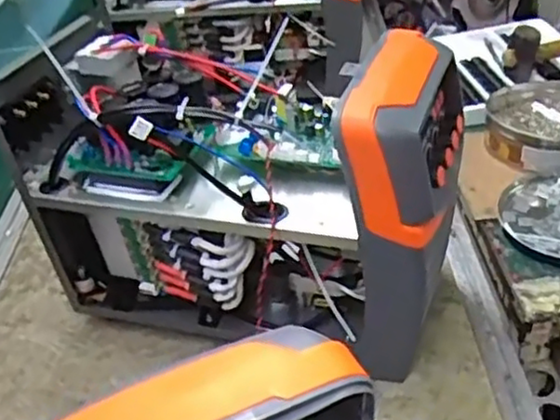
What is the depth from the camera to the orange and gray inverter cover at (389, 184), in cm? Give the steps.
Opposite edges: (398, 28), (398, 382)
True span parallel to the image plane ≈ 36.9 cm
Span in the image = 382 − 28 = 354 px
Focal length ≈ 680 px
Depth = focal length × true span / span in the image = 680 × 36.9 / 354 = 70.9 cm
